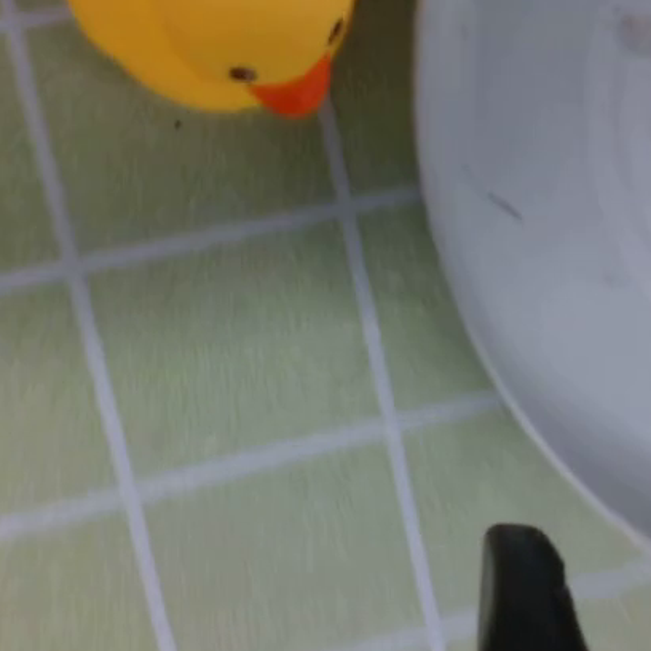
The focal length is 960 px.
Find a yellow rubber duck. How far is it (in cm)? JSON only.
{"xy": [224, 35], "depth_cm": 14.2}
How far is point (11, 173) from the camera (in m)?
0.166
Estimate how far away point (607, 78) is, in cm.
18.4
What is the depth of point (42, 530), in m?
0.172
